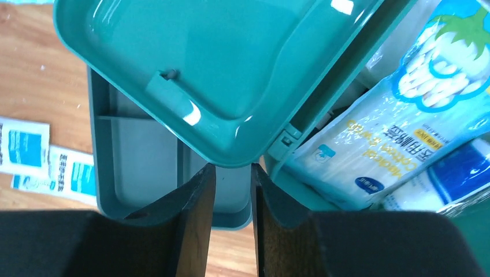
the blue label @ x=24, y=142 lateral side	left
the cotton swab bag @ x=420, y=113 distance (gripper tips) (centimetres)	13.3
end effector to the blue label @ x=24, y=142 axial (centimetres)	7.7
